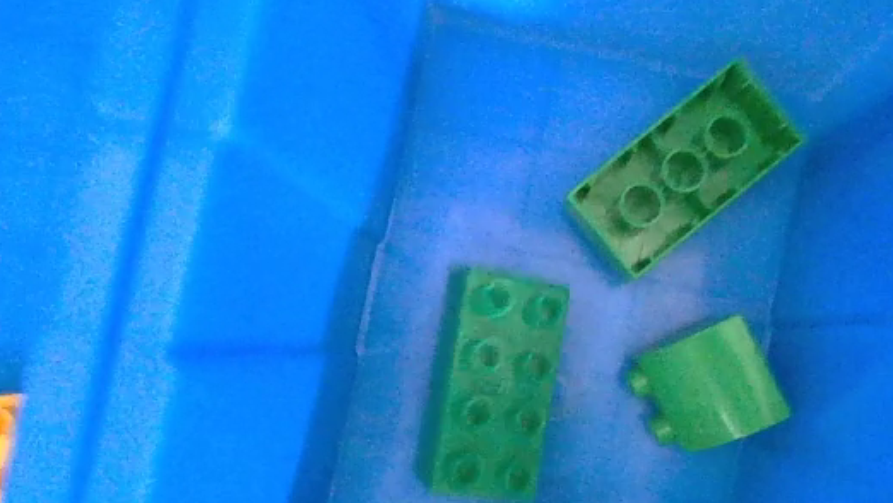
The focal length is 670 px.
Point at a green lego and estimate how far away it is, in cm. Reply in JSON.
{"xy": [717, 144], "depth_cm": 19.4}
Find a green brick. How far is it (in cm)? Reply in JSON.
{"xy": [500, 341], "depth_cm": 18.6}
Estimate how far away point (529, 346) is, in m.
0.190
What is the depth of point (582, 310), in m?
0.212
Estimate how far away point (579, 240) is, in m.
0.212
